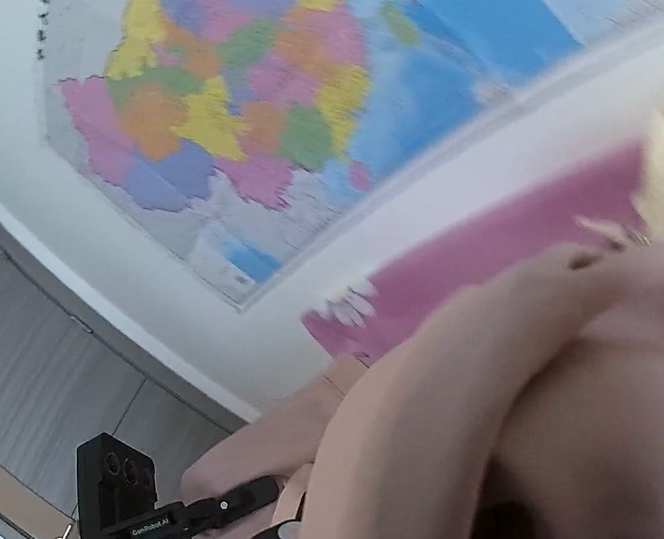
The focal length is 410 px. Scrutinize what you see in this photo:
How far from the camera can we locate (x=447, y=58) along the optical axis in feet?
1.018

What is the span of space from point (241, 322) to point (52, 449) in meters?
0.955

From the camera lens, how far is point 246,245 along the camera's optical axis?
0.687 meters

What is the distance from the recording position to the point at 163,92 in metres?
0.486

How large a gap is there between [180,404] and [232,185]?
1097 millimetres

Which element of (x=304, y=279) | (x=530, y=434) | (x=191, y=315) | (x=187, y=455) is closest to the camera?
(x=530, y=434)

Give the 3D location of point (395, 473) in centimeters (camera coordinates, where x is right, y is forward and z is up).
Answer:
(0.9, 5.7, -3.1)

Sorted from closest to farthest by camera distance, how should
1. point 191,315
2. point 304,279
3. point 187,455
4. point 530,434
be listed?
point 530,434 < point 304,279 < point 191,315 < point 187,455

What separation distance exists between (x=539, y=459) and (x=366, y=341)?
0.626m

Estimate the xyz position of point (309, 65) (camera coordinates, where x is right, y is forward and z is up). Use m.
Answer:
(-0.028, 0.379, 0.208)

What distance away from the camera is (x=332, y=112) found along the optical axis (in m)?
0.414

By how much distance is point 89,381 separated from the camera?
1.256 m

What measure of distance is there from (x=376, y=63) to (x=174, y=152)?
361 mm

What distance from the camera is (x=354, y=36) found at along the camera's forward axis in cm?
33.4

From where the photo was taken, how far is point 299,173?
0.504 metres

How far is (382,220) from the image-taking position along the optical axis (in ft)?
1.636

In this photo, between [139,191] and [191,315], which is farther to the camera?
[191,315]

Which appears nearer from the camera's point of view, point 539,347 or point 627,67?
point 539,347

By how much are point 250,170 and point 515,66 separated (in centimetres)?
36.1

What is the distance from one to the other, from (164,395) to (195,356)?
0.697 ft

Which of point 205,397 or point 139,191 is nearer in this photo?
point 139,191

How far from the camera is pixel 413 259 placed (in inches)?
19.45

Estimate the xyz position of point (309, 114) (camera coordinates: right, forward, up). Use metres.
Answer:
(-0.029, 0.429, 0.172)
